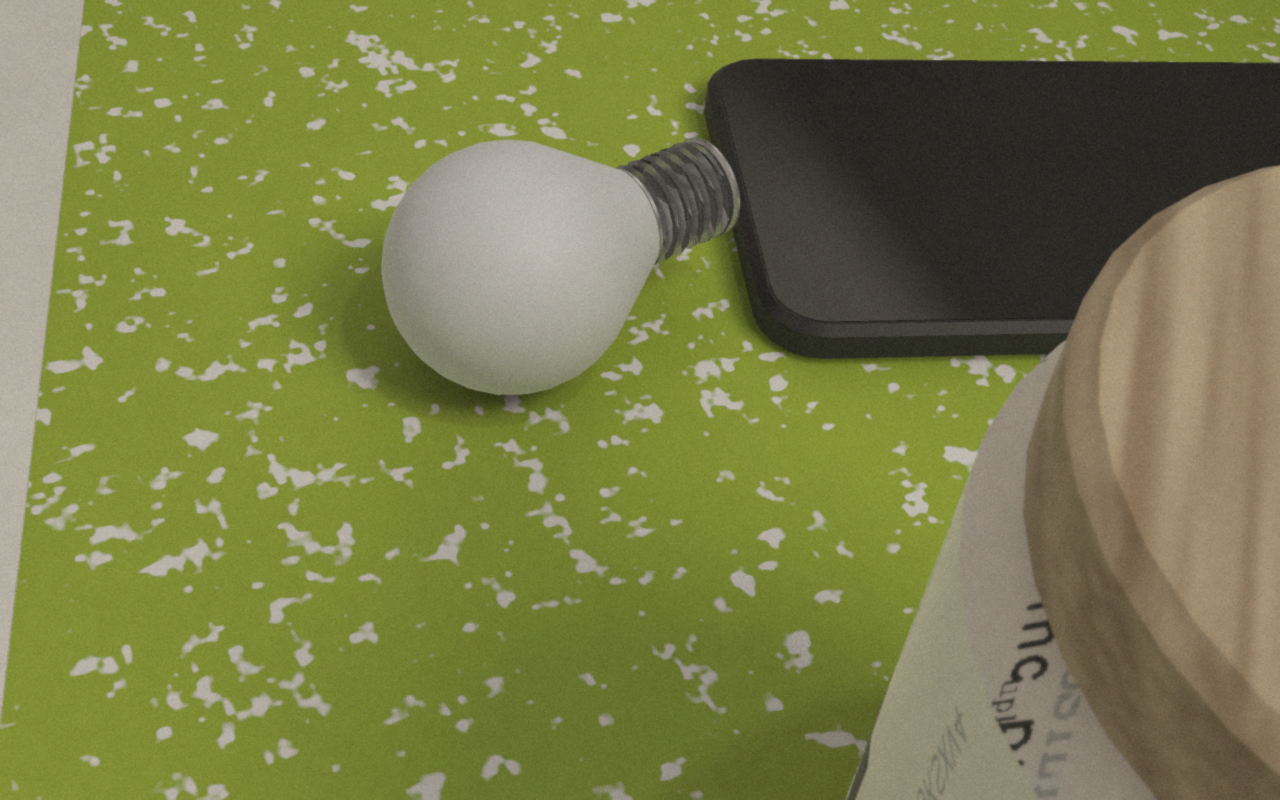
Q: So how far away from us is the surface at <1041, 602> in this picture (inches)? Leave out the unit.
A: 5.1
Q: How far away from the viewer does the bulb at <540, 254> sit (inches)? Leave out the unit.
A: 9.5
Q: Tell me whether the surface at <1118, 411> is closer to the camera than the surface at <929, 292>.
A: Yes
